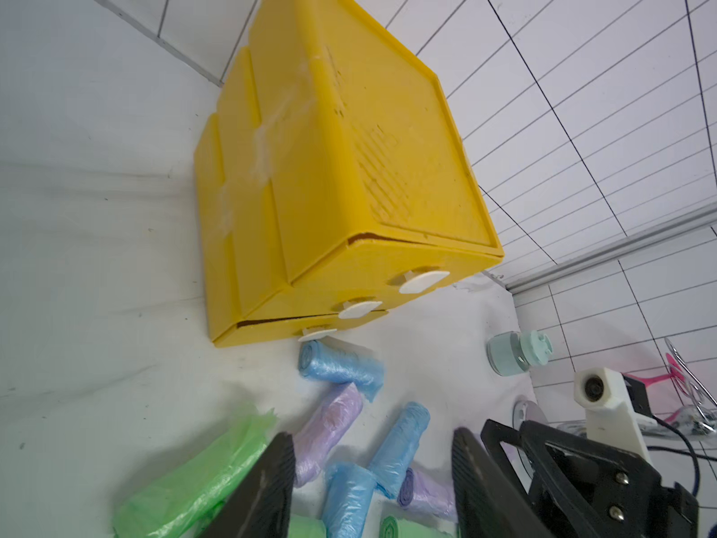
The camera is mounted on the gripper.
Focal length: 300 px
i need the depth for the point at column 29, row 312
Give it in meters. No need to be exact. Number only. 0.22
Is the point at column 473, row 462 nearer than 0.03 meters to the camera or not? No
